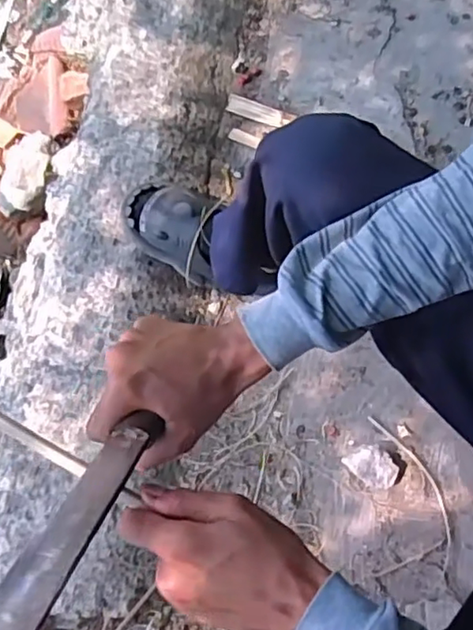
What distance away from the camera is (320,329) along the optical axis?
45.2 centimetres

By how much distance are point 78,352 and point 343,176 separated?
618mm

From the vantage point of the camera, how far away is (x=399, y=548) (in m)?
0.891

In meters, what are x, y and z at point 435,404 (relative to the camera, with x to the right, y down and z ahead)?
(0.208, 0.093, 0.616)

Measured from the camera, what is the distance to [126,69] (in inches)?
45.93

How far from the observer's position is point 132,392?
45.1cm

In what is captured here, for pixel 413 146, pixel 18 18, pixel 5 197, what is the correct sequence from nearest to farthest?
pixel 413 146, pixel 5 197, pixel 18 18

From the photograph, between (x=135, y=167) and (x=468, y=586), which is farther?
(x=135, y=167)

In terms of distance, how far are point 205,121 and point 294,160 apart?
68.3 cm

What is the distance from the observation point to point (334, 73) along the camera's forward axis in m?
1.175

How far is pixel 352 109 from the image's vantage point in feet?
3.749

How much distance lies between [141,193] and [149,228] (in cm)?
6.4

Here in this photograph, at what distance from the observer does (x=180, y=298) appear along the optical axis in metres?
1.047

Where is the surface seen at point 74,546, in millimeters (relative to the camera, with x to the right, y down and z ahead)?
(-93, 137, 389)

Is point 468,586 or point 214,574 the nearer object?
point 214,574

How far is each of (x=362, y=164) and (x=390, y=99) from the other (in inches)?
28.39

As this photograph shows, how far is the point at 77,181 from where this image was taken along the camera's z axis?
3.667 feet

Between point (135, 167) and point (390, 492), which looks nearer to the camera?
point (390, 492)

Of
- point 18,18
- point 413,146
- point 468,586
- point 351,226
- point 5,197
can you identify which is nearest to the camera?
point 351,226

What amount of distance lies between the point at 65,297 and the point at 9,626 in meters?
0.720

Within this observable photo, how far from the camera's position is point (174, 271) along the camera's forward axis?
104.1cm

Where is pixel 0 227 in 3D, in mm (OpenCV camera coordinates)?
(-559, -216, 1598)

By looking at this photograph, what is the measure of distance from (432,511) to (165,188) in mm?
667
